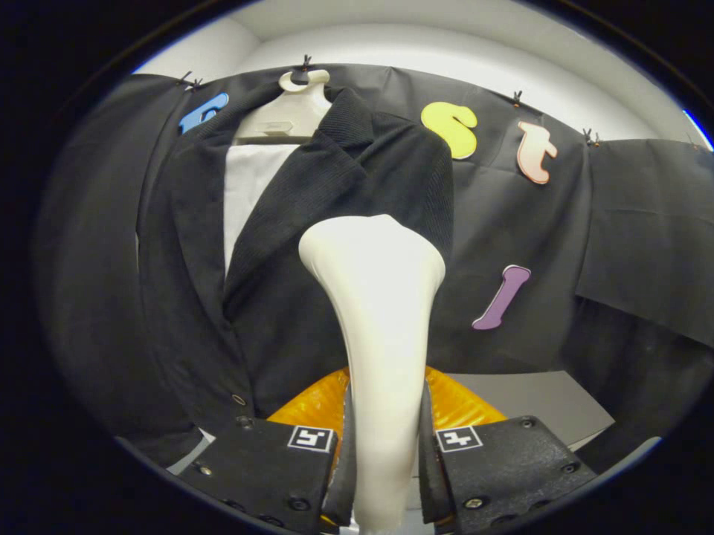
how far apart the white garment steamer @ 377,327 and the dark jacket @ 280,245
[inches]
4.8 inches
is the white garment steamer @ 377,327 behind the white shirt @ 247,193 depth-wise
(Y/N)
N
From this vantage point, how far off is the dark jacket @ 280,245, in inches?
7.6 inches
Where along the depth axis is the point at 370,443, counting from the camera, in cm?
8.5 centimeters
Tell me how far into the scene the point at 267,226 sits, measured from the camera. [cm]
18.9 centimeters
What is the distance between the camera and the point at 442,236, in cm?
20.7 centimeters
